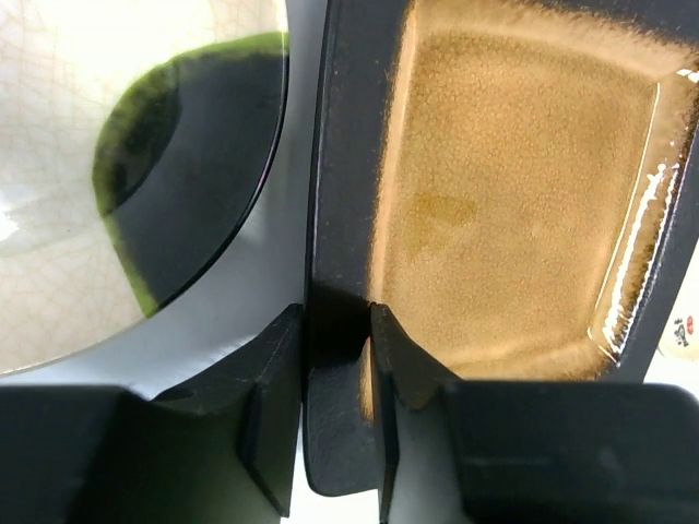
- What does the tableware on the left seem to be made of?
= It seems to be made of glazed ceramic.
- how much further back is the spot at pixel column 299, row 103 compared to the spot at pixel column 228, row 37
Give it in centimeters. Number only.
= 2.0
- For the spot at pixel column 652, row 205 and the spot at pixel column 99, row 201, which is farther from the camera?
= spot at pixel column 652, row 205
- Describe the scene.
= A dark two-fingered gripper is closed around the rim of a glazed rectangular dish. To the left is a pale, crackle-glazed piece of tableware with a dark patch edged in green. Part of another pale item with a small red and black mark shows at the right edge, and the surface below is light.
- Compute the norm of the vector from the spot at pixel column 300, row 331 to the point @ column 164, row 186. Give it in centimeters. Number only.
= 5.4
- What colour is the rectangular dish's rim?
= The rim is black.
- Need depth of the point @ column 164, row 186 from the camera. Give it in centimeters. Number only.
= 10.9
